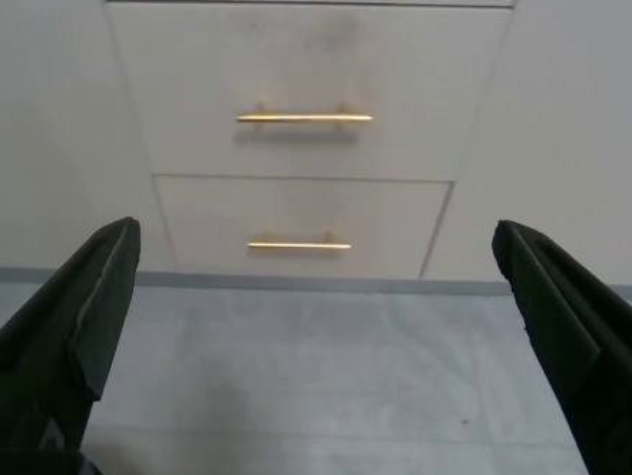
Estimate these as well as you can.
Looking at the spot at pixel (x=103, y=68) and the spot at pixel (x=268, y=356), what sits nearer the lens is the spot at pixel (x=103, y=68).
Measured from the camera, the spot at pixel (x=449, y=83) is 21.8in away.
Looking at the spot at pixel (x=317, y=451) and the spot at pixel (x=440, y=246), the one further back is the spot at pixel (x=440, y=246).
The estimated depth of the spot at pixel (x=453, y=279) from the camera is 33.6in.
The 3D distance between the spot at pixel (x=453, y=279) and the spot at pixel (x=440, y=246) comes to 4.0in.
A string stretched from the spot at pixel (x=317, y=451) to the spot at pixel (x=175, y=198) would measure 16.7in.
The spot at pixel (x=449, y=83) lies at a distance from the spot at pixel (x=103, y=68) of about 15.7in.
